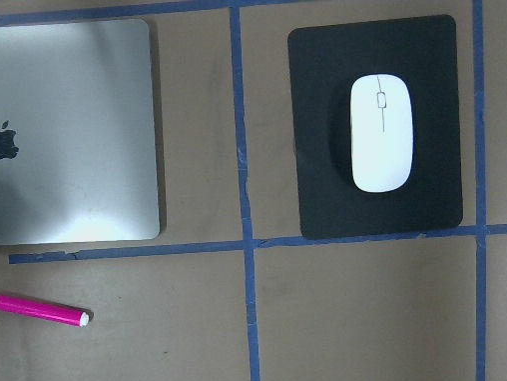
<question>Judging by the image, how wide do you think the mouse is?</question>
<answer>2.3 inches.</answer>
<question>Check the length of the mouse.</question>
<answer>4.5 inches.</answer>
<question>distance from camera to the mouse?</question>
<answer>17.4 inches.</answer>
